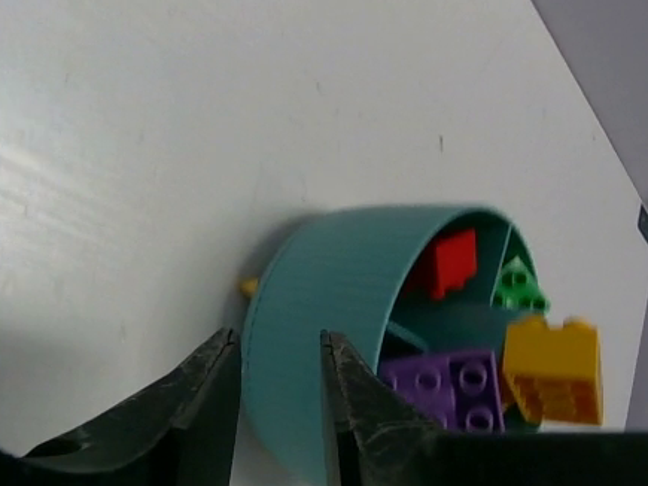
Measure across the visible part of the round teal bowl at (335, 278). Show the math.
Actual span ≈ 13.5 cm
Opposite edges: (250, 421), (456, 206)
Span in the image = sqrt((456 - 250)^2 + (421 - 206)^2) = 298 px
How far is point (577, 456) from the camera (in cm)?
3.3
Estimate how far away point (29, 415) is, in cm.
21.7
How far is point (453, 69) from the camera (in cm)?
40.5
